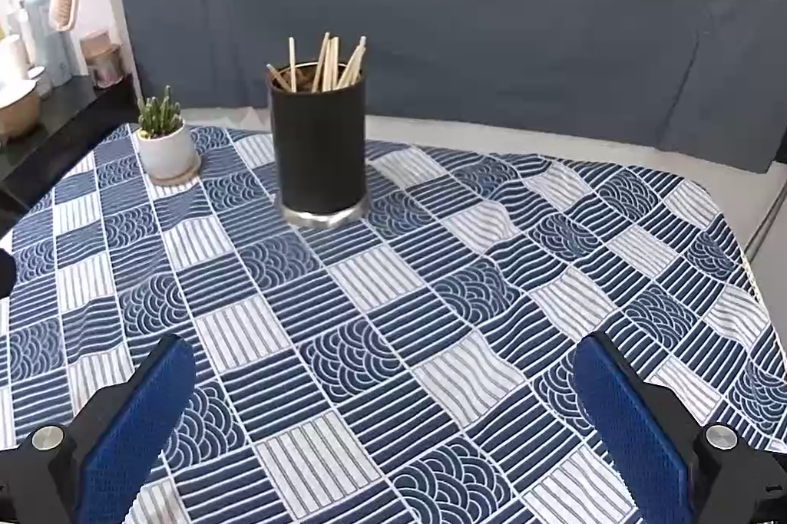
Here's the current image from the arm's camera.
Left/right direction to push the blue-and-white cloth at (385, 455) to the white pot at (168, 157): left.
the white pot at (168, 157) is the destination; in depth from the camera, the blue-and-white cloth at (385, 455) goes farther
The horizontal direction the white pot at (168, 157) must move in the image to reach the black cylindrical holder at (317, 130) is right.
depth from camera, the cup vs the blue-and-white cloth at (385, 455): farther
If the blue-and-white cloth at (385, 455) were picked up and set down at the cup, it would have traveled across the image to the left.
versus the blue-and-white cloth at (385, 455), the black cylindrical holder at (317, 130) in camera depth: farther
The vertical direction in the picture that takes the blue-and-white cloth at (385, 455) to the cup is up.
The way the white pot at (168, 157) must go, vertically in the frame, to land at the blue-and-white cloth at (385, 455) is down.
